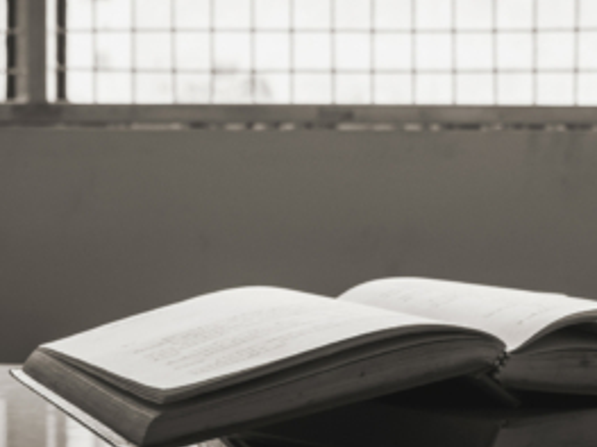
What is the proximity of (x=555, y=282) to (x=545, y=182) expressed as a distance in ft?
0.66

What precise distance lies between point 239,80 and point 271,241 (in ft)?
1.30

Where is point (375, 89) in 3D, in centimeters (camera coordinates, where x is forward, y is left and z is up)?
(239, -17, 29)

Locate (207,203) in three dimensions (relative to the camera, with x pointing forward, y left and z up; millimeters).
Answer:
(2267, 182, 41)

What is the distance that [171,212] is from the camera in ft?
7.49

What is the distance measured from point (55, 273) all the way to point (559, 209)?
40.9 inches

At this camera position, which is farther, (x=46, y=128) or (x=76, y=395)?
(x=46, y=128)

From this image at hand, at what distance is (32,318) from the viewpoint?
235cm

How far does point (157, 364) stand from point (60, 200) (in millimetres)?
1834

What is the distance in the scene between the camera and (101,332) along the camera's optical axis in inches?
27.9

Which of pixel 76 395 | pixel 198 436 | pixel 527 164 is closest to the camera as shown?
pixel 198 436

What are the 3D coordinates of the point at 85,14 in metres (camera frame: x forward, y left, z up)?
(2.49, 0.47, 0.46)

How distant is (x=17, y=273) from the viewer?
235 cm

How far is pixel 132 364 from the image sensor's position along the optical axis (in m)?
0.56

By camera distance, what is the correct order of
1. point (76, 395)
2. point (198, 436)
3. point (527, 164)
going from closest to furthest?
point (198, 436)
point (76, 395)
point (527, 164)

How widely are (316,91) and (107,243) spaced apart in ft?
1.80

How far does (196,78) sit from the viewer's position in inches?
96.5

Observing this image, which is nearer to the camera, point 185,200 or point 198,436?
point 198,436

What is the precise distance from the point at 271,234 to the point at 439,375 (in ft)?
5.80

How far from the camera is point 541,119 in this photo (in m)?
2.22

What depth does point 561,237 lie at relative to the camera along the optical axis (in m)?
2.15

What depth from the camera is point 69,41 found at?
250 cm

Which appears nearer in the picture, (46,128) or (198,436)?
(198,436)
